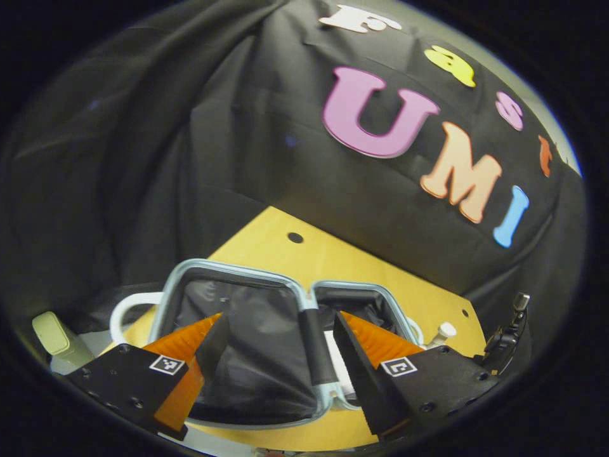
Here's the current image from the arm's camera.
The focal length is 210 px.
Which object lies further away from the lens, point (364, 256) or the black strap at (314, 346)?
Point (364, 256).

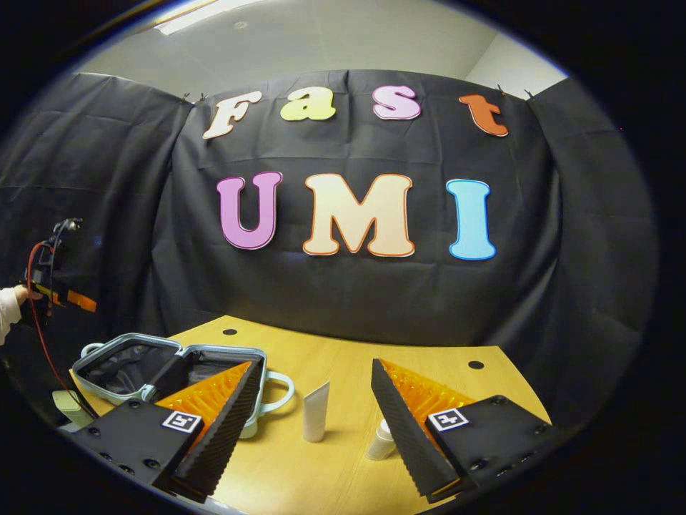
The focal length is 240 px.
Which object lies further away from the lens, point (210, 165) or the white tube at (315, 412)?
Point (210, 165).

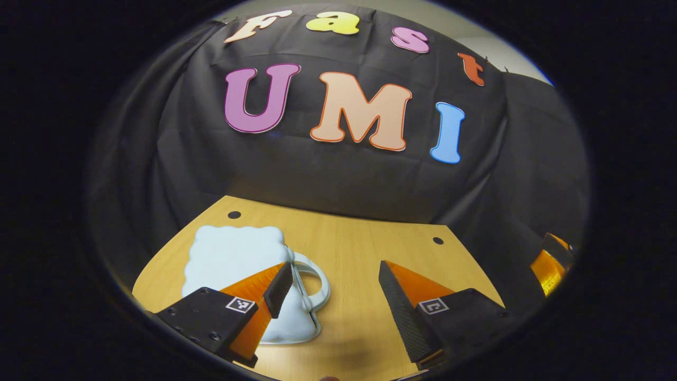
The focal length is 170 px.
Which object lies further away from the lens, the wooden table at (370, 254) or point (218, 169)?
Point (218, 169).

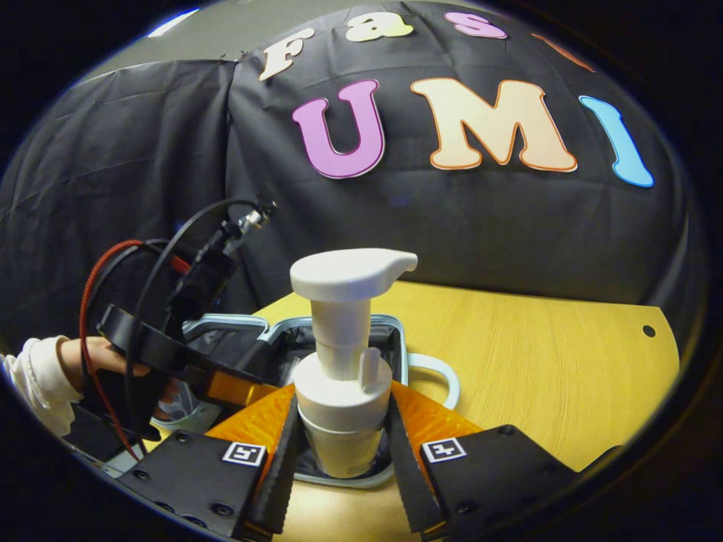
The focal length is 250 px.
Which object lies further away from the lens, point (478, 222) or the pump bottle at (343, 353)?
Point (478, 222).

